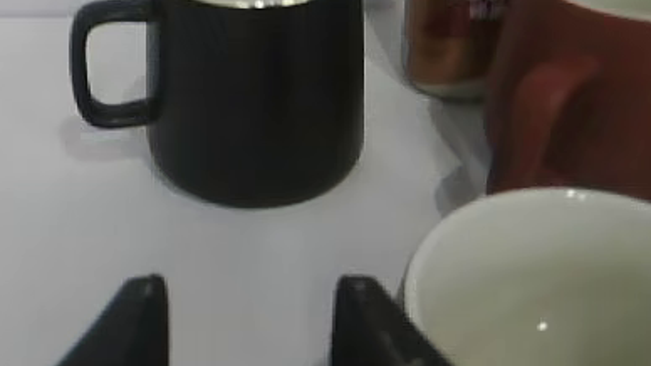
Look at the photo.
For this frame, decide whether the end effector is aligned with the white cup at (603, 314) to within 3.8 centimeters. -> no
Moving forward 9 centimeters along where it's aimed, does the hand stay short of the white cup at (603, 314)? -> no
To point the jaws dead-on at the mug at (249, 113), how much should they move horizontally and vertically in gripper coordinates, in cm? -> right: 0.4 centimeters; down: 3.3 centimeters
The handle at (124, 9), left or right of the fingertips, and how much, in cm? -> left: 4.2 centimeters
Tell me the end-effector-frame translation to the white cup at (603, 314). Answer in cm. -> right: 8.4 centimeters; down: 3.9 centimeters; forward: 6.3 centimeters
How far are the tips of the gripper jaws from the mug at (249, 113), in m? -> 0.178 meters
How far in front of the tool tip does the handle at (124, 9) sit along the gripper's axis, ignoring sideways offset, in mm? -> 200 millimeters
